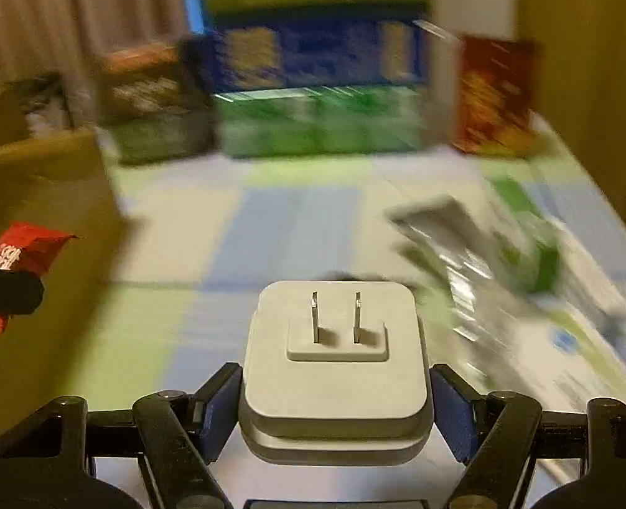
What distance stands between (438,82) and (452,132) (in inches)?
3.08

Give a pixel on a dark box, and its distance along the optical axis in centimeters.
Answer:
[151, 106], 59.4 centimeters

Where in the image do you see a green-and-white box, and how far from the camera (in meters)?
[531, 236], 0.356 meters

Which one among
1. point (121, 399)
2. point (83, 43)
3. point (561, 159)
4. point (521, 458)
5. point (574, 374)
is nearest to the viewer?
point (521, 458)

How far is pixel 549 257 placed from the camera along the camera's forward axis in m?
0.349

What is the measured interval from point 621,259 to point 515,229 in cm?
14.1

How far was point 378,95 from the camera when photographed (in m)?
0.556

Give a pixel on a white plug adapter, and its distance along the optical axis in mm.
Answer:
[335,361], 129 mm

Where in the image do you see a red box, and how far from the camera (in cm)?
(496, 96), 51.6 cm

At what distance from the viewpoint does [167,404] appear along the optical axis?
0.095m

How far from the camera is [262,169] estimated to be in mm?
610

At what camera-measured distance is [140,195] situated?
0.594 meters

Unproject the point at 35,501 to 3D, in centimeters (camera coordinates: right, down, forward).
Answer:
(-4.1, 3.5, 5.1)

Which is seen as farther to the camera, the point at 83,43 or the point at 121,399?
the point at 83,43

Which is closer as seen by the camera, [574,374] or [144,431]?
[144,431]

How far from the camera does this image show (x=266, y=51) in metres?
0.543

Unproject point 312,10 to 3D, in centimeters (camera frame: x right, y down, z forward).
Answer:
(-0.4, -29.0, 50.1)

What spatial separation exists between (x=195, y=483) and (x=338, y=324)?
0.077 metres

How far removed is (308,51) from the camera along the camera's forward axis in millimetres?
537

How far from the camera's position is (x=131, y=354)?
37.4 cm

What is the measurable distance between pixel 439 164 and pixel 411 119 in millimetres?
69
